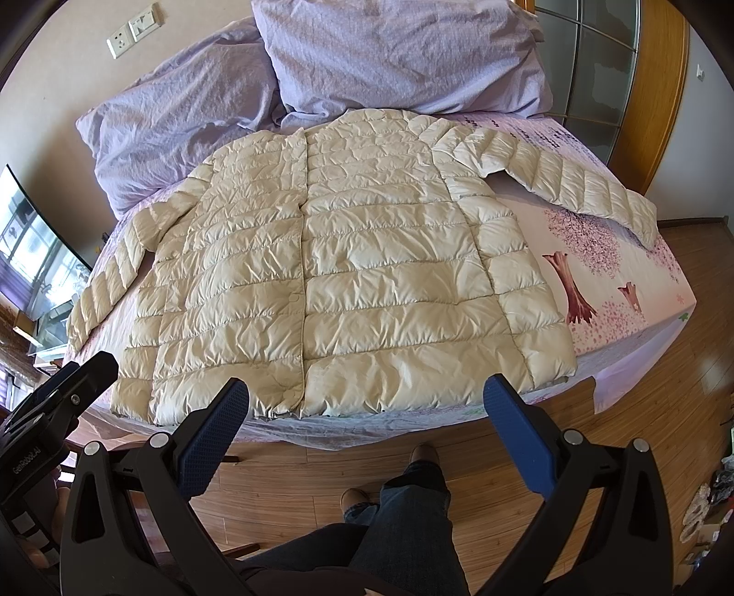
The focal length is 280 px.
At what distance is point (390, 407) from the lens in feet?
0.63

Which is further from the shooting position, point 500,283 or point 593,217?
point 593,217

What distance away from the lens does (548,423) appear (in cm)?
7.0

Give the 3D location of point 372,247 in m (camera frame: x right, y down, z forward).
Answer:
(0.006, -0.053, 0.287)

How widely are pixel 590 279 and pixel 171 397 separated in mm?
478

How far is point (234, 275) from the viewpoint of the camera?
0.949 feet

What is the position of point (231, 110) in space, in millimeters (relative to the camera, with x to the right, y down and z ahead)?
(-282, -393, 445)

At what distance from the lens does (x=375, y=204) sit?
32.7 centimetres

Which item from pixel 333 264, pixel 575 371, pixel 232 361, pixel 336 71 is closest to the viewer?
pixel 575 371

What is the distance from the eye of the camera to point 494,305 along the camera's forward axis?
242 mm

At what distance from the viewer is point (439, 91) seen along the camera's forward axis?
1.464ft

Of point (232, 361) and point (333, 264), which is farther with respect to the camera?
point (333, 264)

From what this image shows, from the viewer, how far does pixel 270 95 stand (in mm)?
455

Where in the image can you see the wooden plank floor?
(652, 436)

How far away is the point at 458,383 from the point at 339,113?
0.53 meters

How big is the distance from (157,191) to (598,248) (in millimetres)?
923

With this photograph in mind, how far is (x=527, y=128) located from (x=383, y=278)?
524 millimetres

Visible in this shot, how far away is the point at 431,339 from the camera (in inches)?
8.82
